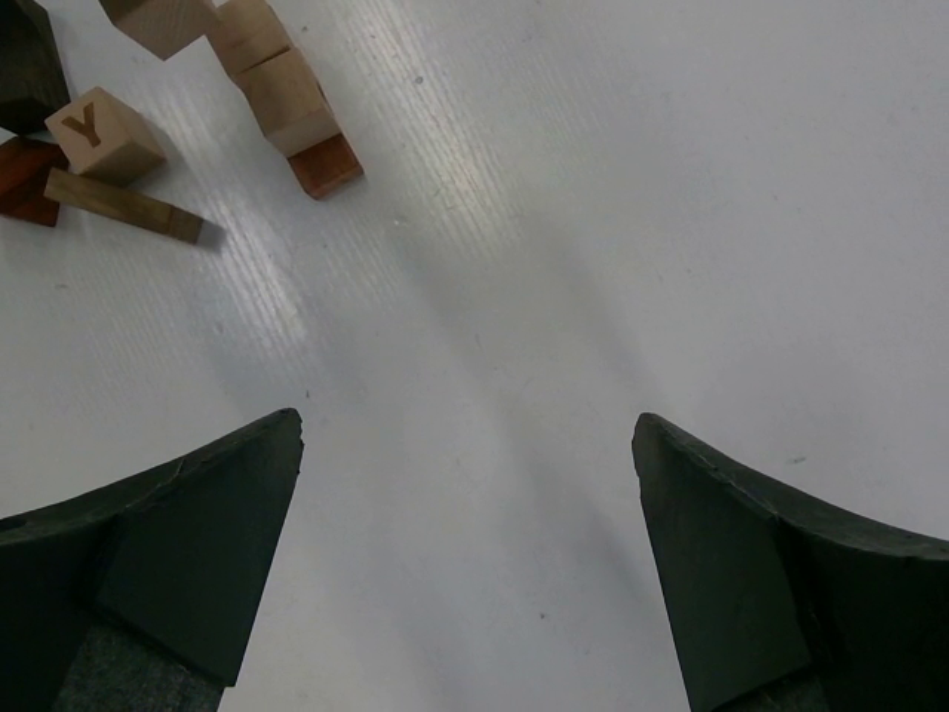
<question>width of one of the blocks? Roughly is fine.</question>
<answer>3 cm.</answer>
